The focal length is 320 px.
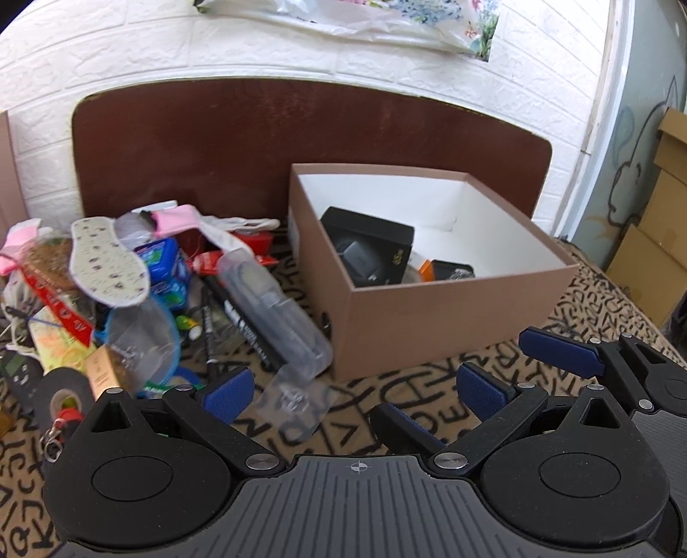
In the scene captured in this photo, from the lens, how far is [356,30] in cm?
32.7

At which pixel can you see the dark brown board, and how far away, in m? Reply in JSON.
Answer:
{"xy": [258, 141], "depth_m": 0.388}

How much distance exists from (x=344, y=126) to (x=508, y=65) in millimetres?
371

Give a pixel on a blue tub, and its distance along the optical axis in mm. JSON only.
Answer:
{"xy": [160, 257], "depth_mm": 264}

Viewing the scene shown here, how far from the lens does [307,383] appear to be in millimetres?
275

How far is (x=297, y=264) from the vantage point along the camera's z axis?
16.40 inches

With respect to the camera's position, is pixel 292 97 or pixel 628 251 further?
pixel 628 251

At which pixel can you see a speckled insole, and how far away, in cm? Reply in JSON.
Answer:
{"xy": [107, 266], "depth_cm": 22.7}

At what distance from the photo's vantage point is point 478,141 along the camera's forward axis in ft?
1.628

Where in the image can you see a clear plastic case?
[274,310]

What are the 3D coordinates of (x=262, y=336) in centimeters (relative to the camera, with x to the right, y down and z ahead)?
(-9.2, 4.3, 30.3)

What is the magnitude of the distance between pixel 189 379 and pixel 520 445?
264 millimetres

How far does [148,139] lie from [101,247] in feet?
0.574

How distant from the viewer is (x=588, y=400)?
0.075 meters

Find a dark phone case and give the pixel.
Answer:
[453,271]

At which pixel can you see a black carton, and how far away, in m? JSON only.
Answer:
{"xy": [369, 248], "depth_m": 0.337}

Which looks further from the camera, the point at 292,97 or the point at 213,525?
the point at 292,97

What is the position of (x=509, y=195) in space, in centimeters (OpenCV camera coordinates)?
(32.1, -20.3, 59.8)

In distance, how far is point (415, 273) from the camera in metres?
0.389

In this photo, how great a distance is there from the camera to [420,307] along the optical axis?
0.849 feet

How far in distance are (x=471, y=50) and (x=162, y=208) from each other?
0.510 metres

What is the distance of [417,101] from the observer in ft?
1.378

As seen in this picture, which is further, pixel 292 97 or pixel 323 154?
pixel 323 154
